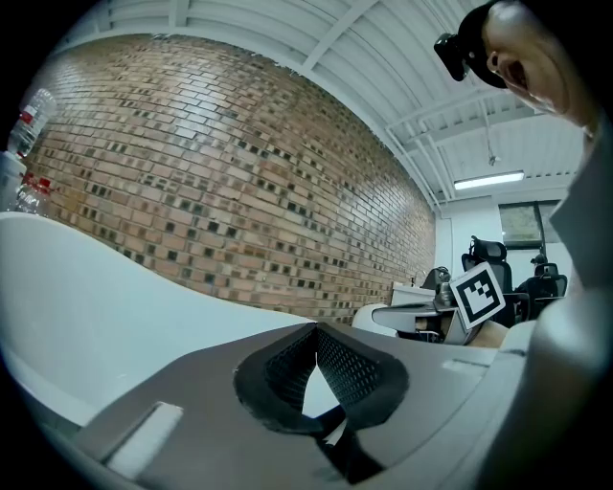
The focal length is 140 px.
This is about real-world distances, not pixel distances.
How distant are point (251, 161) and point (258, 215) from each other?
0.309 meters

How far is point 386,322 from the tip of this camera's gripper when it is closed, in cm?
16.2

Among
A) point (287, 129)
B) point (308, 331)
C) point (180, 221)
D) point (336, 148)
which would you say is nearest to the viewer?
point (308, 331)

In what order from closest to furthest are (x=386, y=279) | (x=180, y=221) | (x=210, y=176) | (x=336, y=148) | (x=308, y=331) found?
(x=308, y=331) < (x=180, y=221) < (x=210, y=176) < (x=336, y=148) < (x=386, y=279)

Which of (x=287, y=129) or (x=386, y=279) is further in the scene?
(x=386, y=279)

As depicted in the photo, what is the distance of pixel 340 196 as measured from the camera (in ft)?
3.306

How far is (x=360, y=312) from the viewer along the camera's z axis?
93.4cm

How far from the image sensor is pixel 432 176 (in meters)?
1.969

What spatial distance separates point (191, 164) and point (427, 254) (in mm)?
3103

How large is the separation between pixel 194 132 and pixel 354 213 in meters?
1.162

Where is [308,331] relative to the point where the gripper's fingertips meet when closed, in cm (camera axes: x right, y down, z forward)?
(-0.8, 0.6, -1.8)

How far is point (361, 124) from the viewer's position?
4.007 ft

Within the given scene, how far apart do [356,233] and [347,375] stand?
109.8 cm

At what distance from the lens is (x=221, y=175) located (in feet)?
2.012

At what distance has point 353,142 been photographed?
1.126 metres

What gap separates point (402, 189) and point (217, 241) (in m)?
2.060

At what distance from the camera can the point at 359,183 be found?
113.1 centimetres

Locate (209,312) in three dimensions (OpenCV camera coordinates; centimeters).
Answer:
(-43.8, 29.3, 53.4)

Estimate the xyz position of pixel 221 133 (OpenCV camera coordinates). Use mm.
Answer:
(-468, -613, 593)

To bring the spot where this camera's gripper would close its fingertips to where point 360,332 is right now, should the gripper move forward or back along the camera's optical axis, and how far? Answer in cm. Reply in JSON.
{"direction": "back", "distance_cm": 2.6}

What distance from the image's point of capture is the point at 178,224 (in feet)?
1.705

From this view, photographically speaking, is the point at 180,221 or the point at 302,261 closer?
the point at 180,221

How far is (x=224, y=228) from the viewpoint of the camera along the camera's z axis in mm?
630

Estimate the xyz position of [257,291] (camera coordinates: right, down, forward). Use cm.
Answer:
(-26.4, 23.3, 70.6)

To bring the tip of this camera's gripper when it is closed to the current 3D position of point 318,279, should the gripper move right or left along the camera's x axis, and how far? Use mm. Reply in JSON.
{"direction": "right", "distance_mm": 57}

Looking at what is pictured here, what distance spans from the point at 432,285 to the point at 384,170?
1502mm
